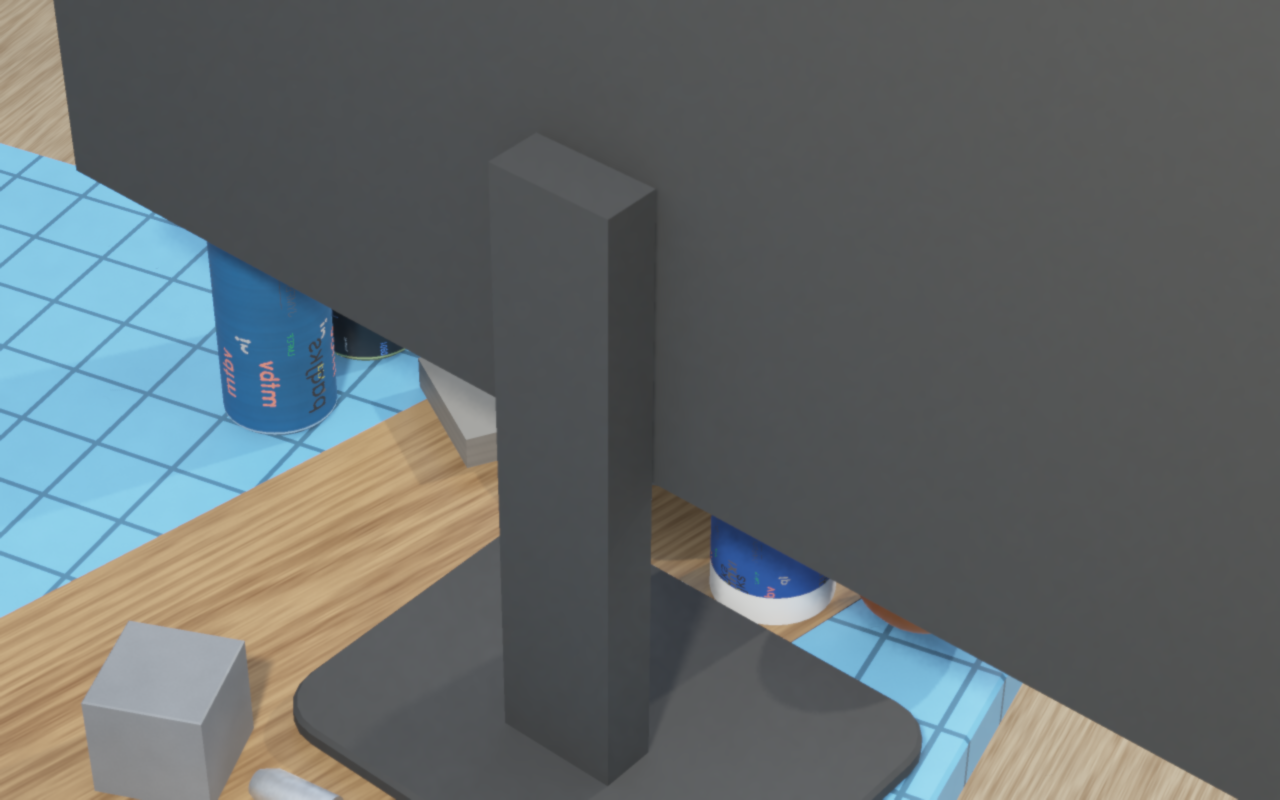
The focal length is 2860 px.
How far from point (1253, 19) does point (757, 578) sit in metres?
0.47

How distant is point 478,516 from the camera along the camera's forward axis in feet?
4.18

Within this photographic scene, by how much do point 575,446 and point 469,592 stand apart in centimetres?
20.0

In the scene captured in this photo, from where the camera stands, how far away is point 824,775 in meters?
1.14

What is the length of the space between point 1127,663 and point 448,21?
326mm

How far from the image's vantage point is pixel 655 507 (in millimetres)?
1282

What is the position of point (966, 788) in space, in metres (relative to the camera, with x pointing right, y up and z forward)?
(0.253, -0.301, 2.211)

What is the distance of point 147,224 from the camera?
1458mm

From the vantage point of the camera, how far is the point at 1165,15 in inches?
31.62

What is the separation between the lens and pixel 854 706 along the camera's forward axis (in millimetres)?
1166

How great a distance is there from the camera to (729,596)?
1221mm

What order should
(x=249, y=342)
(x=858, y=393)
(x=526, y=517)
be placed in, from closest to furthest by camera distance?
1. (x=858, y=393)
2. (x=526, y=517)
3. (x=249, y=342)

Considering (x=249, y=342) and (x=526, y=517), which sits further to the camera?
(x=249, y=342)

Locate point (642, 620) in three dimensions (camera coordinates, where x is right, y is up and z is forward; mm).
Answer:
(1, -85, 1096)

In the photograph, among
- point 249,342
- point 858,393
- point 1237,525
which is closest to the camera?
point 1237,525

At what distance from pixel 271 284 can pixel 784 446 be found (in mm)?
346

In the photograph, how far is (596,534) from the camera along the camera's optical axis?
105.4 centimetres

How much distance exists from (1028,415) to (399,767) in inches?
13.53

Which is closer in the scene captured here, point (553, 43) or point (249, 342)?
point (553, 43)

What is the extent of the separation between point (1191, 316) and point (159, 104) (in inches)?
19.06

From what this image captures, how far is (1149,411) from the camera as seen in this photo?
0.88m

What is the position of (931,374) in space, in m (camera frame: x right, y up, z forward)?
(0.095, 0.008, 0.935)
